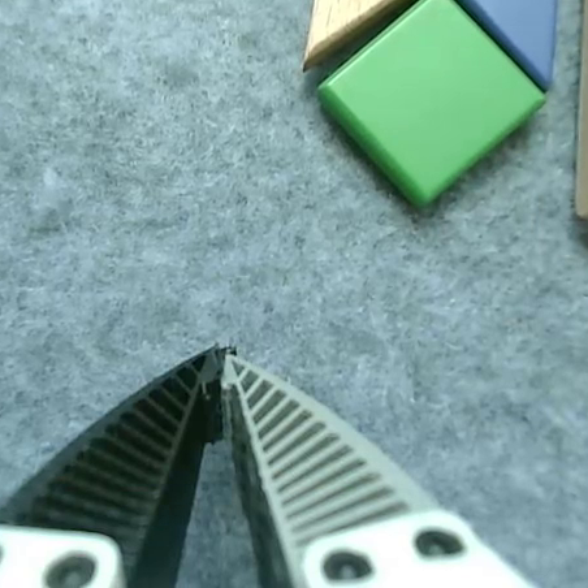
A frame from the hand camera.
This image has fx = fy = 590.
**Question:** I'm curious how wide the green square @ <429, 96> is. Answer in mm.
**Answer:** About 35 mm.

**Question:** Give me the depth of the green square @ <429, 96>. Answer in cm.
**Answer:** About 12.7 cm.

